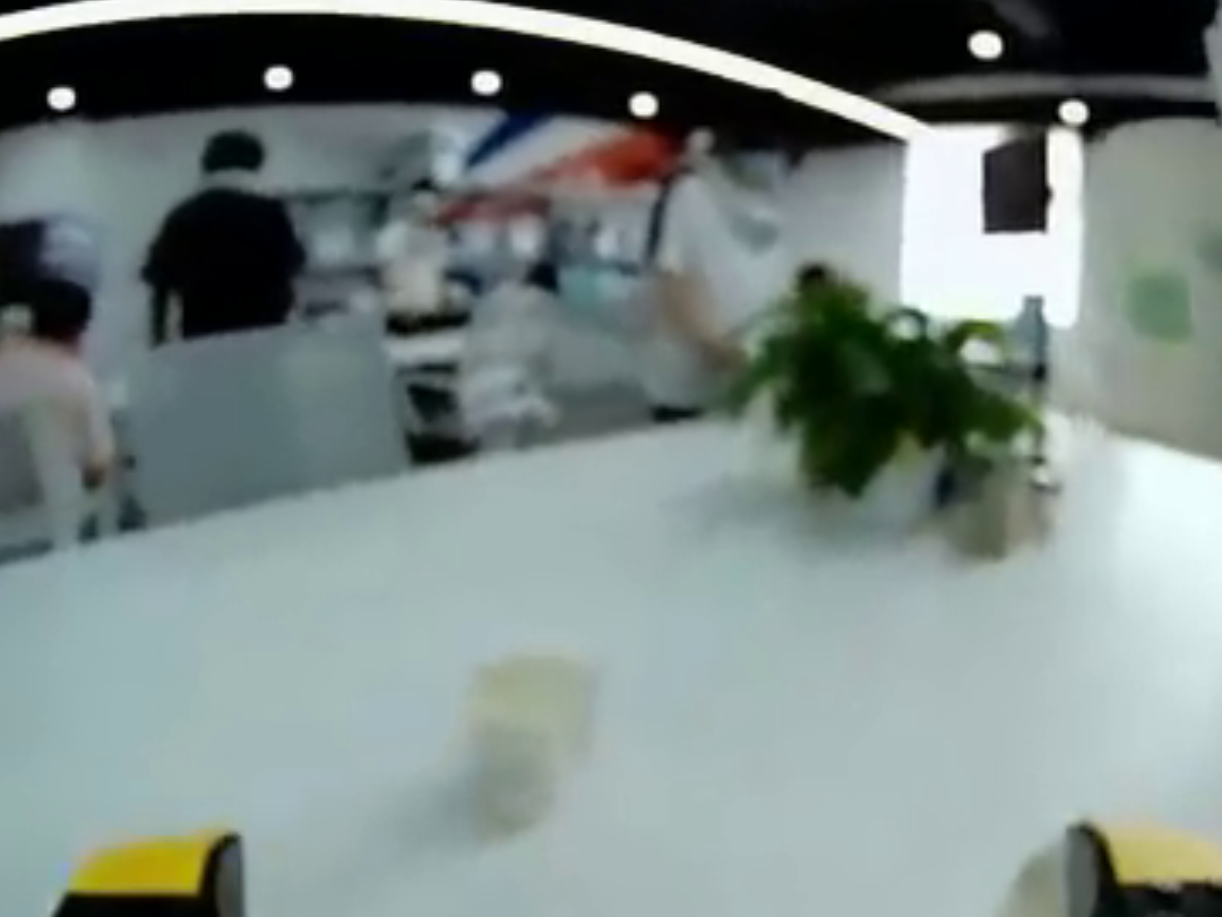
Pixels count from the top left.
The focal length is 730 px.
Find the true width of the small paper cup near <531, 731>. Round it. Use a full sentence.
The span of the small paper cup near <531, 731> from edge to edge is 7 cm.

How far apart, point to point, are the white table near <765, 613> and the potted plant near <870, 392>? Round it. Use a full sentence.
The actual distance between the white table near <765, 613> and the potted plant near <870, 392> is close to 27 cm.

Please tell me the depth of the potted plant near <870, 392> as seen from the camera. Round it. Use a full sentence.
The camera sees the potted plant near <870, 392> at a depth of 74 cm.

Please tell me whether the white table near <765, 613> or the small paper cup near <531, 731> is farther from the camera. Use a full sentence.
Out of the white table near <765, 613> and the small paper cup near <531, 731>, the one further from the camera is the white table.

